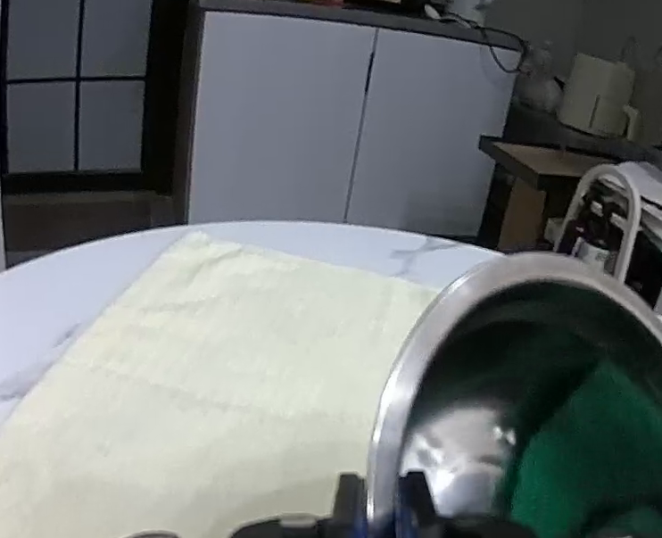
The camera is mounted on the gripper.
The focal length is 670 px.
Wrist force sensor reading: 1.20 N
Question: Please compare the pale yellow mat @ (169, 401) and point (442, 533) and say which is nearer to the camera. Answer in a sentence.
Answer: Of the two, the pale yellow mat @ (169, 401) and point (442, 533), the one nearest the camera is point (442, 533).

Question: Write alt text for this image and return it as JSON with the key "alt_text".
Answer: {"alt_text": "Tilted metal bowl with a green item inside, at a gripper over a round white table with a pale yellow cloth, with white cabinets behind"}

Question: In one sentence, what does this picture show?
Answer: A gripper is at the rim of a tilted metal bowl with something green inside, above a round white table with a pale yellow cloth on it.

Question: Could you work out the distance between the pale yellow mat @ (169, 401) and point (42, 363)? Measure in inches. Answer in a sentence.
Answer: The distance separating the pale yellow mat @ (169, 401) and point (42, 363) is roughly 2.6 inches.

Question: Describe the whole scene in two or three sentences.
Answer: A round white table with grey marbling has a pale yellow cloth spread over it, and a shiny metal bowl with something green in it is tipped on its side at the gripper. Behind the table are white cabinets under a dark countertop, with a dark-framed paned window or door to the left. On the right are a cream-coloured jug-like appliance and some dark bottles near a pale curved frame.

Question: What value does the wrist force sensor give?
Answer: 1.20 N

